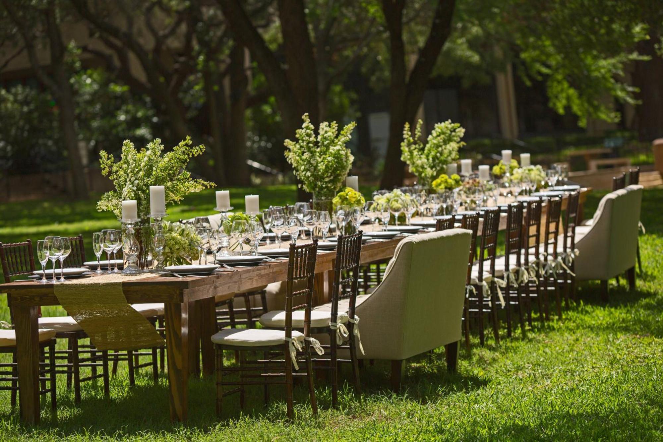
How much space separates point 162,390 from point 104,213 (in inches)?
1225

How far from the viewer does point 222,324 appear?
16.9m

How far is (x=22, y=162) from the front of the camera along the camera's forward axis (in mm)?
61875

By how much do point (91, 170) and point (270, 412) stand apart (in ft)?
168

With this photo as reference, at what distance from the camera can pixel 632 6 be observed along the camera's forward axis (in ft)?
107

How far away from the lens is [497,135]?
262ft

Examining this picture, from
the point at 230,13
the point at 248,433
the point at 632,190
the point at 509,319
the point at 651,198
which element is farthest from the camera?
the point at 651,198

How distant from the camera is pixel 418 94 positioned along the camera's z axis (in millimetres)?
31203

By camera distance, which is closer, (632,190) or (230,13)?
(632,190)

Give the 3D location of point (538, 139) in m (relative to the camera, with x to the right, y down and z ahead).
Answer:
(8.09, -3.18, 72.25)

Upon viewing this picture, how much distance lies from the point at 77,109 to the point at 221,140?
7.34m

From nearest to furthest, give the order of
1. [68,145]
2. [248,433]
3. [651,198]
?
1. [248,433]
2. [651,198]
3. [68,145]

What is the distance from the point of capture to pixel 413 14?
162 feet

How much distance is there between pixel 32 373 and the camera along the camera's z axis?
1159cm

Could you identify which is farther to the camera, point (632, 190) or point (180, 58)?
point (180, 58)

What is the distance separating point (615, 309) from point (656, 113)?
124ft

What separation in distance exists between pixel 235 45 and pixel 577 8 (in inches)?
782

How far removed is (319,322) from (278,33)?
46.7 metres

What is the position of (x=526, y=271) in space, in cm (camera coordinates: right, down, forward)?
(178, 46, 1697)

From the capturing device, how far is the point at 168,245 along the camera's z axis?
12195 mm

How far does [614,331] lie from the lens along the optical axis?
1633 centimetres

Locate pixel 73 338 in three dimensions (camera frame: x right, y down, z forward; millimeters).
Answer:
(-1795, 815, 12906)

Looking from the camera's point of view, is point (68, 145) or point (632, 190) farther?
point (68, 145)
